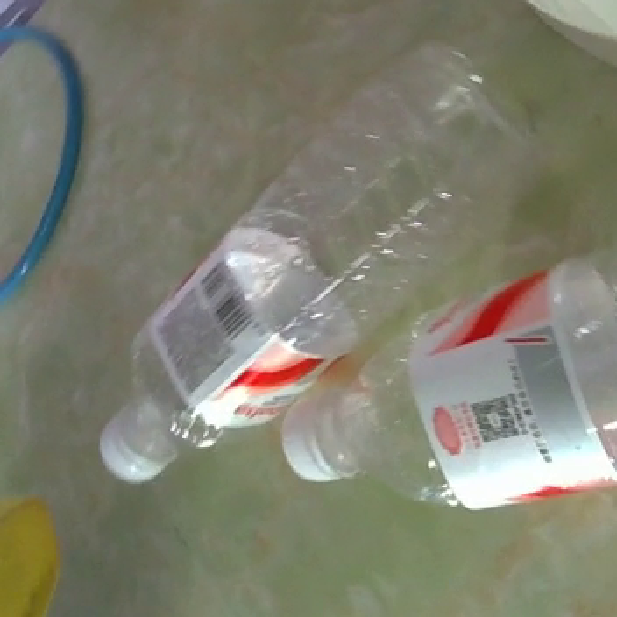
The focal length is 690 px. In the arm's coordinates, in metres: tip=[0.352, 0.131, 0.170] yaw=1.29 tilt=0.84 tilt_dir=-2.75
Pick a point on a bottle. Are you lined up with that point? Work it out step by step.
Bottle: pixel (402, 184)
Where the gripper would land if lowered vertically: (607, 456)
Error right in the picture: about -0.058 m
Error up in the picture: about 0.082 m
Picture right, in the arm's axes = (cos(yaw), sin(yaw)) = (cos(1.29), sin(1.29)) = (0.277, 0.961)
Picture up, in the arm's axes = (-sin(yaw), cos(yaw)) = (-0.961, 0.277)
Move = error right * picture right + error up * picture up = -0.058 * (0.277, 0.961) + 0.082 * (-0.961, 0.277) = (-0.095, -0.033) m
New position = tip + move = (0.352, 0.131) + (-0.095, -0.033) = (0.257, 0.098) m
Distance to move = sqrt((-0.095)^2 + (-0.033)^2) = 0.101 m
Lined up (within 0.02 m)? 0.101 >= 0.02, so no
